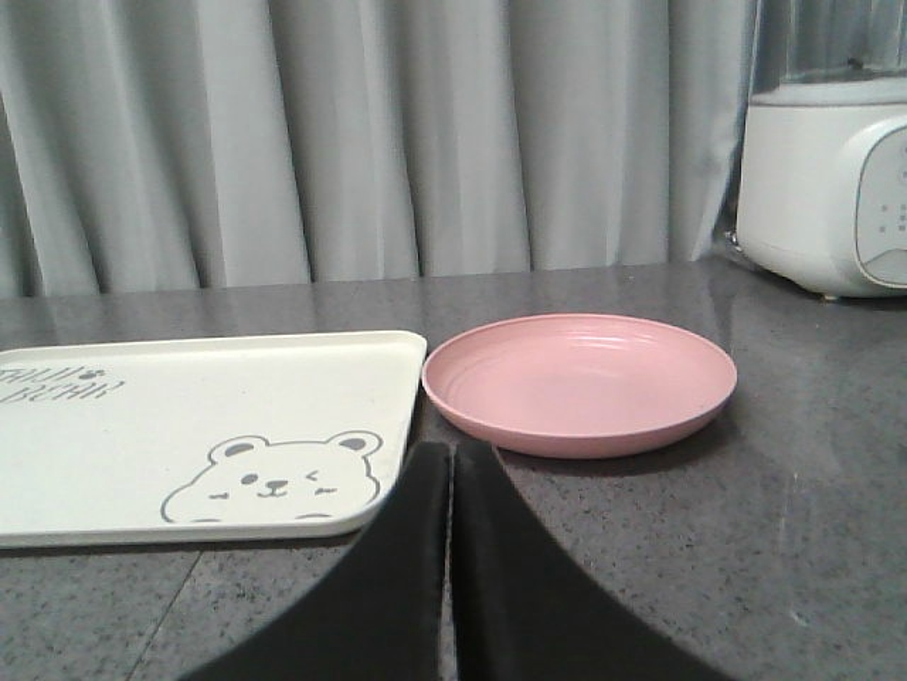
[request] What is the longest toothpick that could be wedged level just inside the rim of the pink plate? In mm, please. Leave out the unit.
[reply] 191
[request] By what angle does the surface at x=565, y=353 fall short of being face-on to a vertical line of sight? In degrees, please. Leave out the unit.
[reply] 12
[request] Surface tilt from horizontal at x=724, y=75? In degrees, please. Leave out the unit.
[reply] 89
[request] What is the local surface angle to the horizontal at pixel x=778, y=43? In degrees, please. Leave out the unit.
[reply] 84
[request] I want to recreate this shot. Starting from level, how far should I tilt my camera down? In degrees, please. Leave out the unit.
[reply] 20
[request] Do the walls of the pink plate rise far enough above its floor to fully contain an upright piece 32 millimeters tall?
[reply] No.
